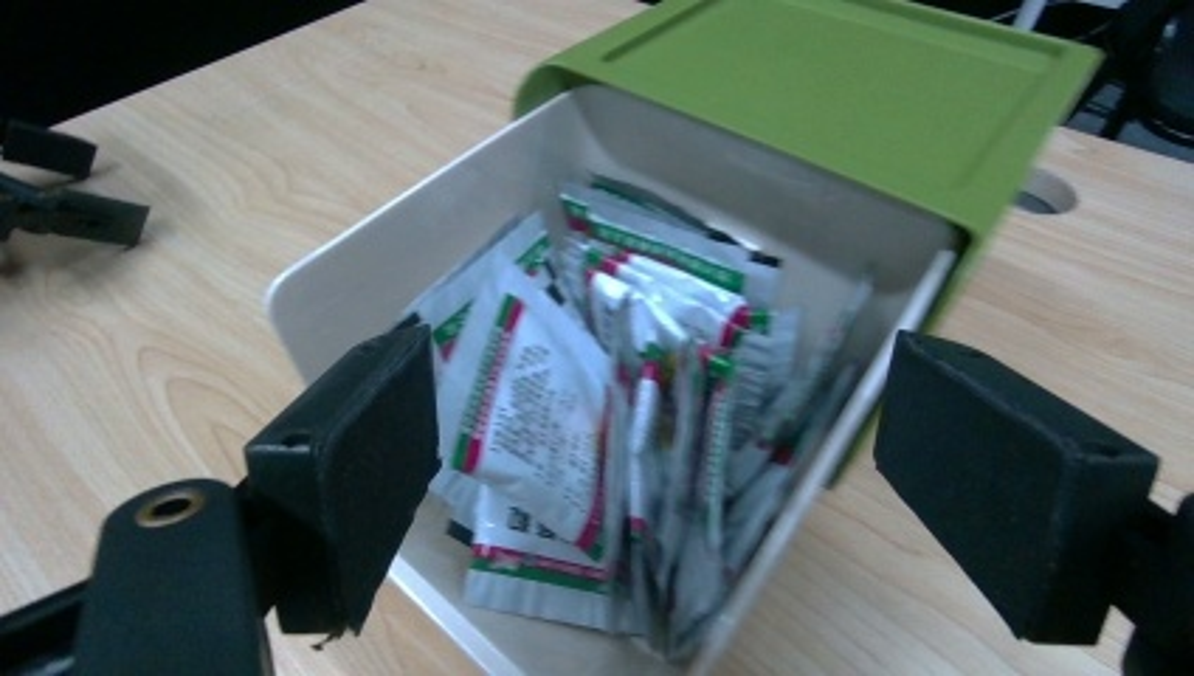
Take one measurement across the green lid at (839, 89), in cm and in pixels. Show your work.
Real span ≈ 13.6 cm
Edges: (608, 28), (1038, 143)
Span in pixels = √((1038 - 608)² + (143 - 28)²) = 445 px
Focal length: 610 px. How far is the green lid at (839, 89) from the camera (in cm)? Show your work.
Distance = focal length · real span / span in pixels = 610 · 13.6 / 445 = 18.6 cm
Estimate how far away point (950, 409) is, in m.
0.080
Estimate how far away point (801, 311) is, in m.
0.200
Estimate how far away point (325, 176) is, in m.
0.378
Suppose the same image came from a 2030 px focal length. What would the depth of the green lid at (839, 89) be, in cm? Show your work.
Distance = focal length · real span / span in pixels = 2030 · 13.6 / 445 = 62.0 cm
